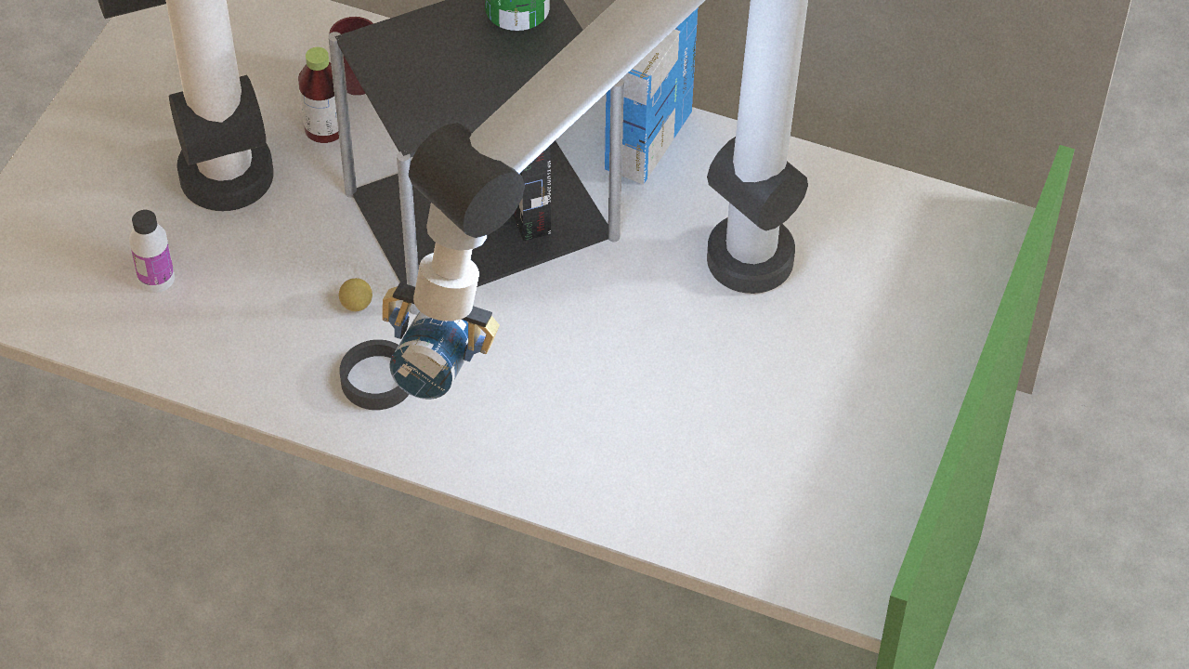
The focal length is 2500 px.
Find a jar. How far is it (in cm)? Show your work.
Position in the image: (429, 356)
Edge pixels: (409, 393), (448, 321)
Size in the image = √((448 − 409)² + (393 − 321)²) = 82 px
True size ≈ 9.2 cm
Distance = focal length × true size ÷ size in the image = 2500 × 9.2 ÷ 82 = 280.5 cm
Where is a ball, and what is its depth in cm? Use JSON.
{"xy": [355, 295], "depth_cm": 316.7}
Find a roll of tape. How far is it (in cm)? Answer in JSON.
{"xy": [365, 397], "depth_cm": 308.8}
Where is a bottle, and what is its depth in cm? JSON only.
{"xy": [318, 97], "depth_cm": 330.2}
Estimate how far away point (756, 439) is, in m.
3.08
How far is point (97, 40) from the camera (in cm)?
348.6
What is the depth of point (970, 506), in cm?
342.4
